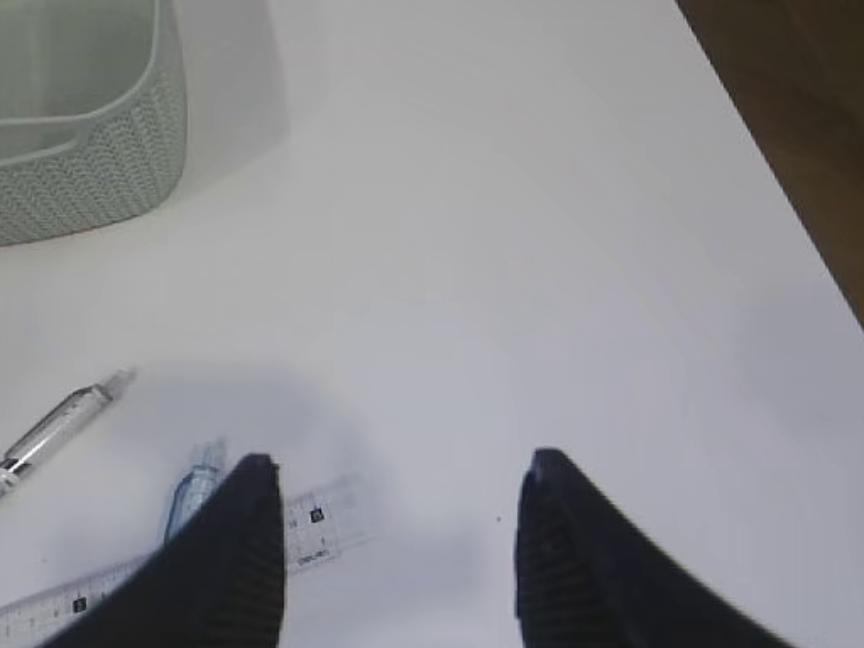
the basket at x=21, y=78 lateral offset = left: 0.20 m
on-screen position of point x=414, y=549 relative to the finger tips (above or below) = below
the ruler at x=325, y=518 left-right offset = left: 0.03 m
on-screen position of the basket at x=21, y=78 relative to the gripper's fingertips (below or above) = above
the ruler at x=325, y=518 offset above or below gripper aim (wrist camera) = down: 0.16 m
